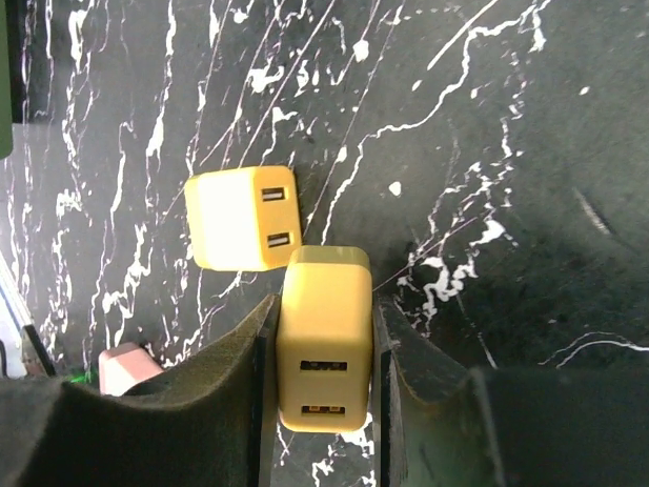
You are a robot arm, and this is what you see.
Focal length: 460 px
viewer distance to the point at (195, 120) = 0.235 meters
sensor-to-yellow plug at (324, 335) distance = 0.118 meters
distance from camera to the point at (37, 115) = 0.411 meters
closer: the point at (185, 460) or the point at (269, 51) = the point at (185, 460)
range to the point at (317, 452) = 0.207 meters
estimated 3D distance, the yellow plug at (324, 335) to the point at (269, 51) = 0.126 meters
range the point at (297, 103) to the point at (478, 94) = 0.077 meters
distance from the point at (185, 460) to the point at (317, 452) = 0.158 meters
